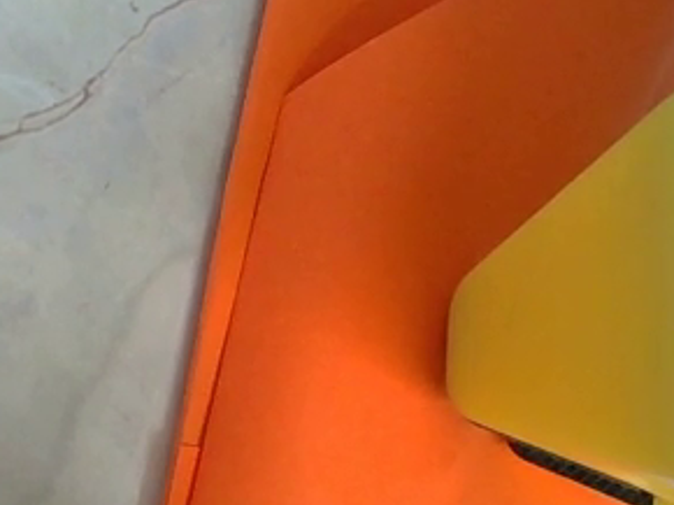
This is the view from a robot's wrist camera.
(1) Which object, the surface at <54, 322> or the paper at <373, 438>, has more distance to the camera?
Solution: The paper at <373, 438>.
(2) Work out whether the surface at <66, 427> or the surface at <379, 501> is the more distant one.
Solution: The surface at <379, 501>.
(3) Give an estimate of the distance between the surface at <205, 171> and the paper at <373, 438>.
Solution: 0.037 m.
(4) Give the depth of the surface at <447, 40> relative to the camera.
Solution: 0.117 m.
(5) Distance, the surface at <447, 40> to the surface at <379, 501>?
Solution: 0.057 m.
